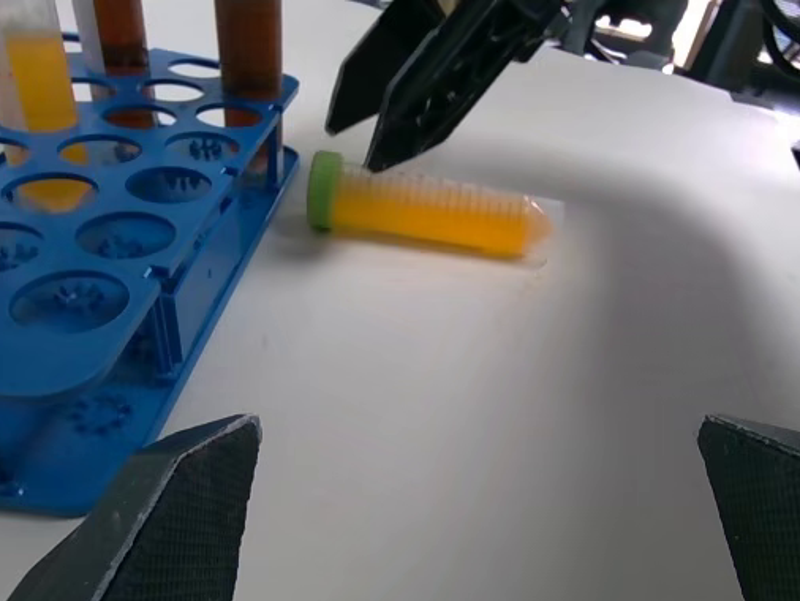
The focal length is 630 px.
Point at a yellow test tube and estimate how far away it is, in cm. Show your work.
Pixel: (481, 220)
Edge pixels: (308, 187), (541, 239)
Apparent size = √((541 - 308)² + (239 - 187)²) = 239 px
Real size ≈ 11.0 cm
Depth = focal length × real size / apparent size = 630 × 11.0 / 239 = 29.0 cm
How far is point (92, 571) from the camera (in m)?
0.060
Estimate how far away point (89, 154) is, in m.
0.235
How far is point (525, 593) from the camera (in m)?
0.166
